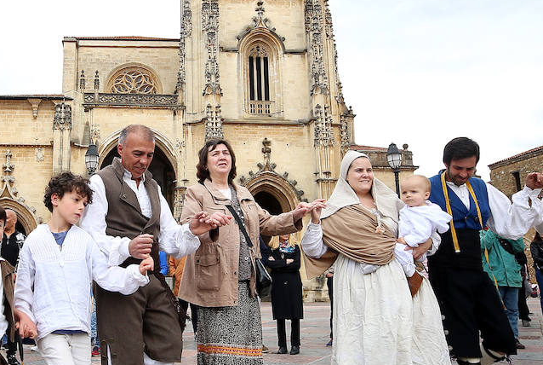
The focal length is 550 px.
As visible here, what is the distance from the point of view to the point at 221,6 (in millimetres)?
26073

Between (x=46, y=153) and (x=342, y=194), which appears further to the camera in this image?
(x=46, y=153)

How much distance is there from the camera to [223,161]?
3758mm

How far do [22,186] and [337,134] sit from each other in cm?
1410

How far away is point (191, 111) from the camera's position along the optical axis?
2443 centimetres

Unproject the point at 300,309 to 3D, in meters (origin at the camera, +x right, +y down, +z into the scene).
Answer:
(0.36, 1.84, 8.31)

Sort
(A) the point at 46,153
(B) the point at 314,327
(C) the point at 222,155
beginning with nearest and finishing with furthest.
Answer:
(C) the point at 222,155, (B) the point at 314,327, (A) the point at 46,153

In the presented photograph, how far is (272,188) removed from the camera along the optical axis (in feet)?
82.0

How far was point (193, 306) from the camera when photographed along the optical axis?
3850mm

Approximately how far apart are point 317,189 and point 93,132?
1007cm

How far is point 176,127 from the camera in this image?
24.2 meters

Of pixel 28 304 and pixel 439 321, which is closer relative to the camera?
pixel 28 304

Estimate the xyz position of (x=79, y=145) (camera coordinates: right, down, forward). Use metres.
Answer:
(-8.35, -1.62, 22.89)

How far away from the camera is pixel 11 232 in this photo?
25.1 feet

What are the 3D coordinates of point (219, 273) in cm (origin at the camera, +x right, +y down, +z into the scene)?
(-34, 57, 349)

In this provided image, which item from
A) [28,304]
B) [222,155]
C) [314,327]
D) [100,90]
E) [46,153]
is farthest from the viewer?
[100,90]

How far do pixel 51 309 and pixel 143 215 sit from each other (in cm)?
79

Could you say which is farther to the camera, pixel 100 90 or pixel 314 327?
pixel 100 90

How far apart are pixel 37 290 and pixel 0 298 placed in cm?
20

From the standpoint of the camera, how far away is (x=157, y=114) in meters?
24.2

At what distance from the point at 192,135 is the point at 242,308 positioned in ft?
68.9

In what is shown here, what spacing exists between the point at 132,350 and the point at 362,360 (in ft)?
4.72

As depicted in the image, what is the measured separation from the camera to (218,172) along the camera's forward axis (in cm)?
379
